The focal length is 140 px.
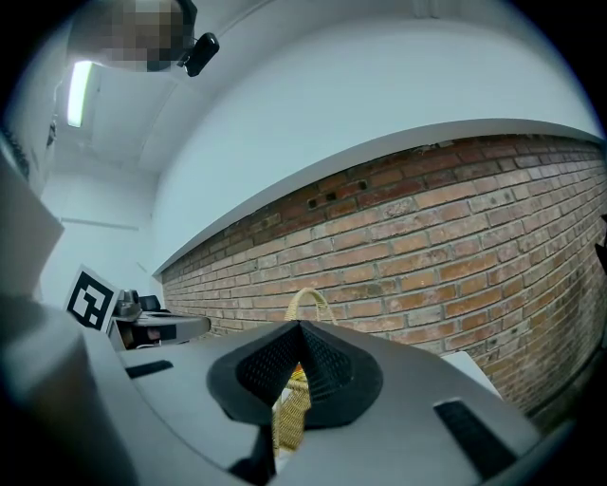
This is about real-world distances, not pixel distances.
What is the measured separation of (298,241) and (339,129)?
16.12 inches

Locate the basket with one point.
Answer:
[289,412]

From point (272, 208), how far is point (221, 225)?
0.287 m

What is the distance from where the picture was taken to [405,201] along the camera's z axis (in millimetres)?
391

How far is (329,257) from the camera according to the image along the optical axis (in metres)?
0.497

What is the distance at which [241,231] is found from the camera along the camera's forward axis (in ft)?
2.352

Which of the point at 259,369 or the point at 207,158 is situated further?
the point at 207,158

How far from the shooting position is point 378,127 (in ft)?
0.989

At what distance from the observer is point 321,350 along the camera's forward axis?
7.6 cm

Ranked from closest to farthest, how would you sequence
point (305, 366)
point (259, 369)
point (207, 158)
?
1. point (259, 369)
2. point (305, 366)
3. point (207, 158)

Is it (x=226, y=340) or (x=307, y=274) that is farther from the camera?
(x=307, y=274)

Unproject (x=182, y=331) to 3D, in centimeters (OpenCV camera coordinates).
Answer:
(-14.6, 10.1, 13.3)

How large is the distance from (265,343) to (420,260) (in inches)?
18.93

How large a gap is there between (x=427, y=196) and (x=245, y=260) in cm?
79.0

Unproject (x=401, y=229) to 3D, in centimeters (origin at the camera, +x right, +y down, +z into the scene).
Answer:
(31.5, -6.5, 39.5)

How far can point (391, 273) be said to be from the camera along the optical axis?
0.402 metres

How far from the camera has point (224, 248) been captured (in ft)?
2.557

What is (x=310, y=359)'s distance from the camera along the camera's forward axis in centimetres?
8.7
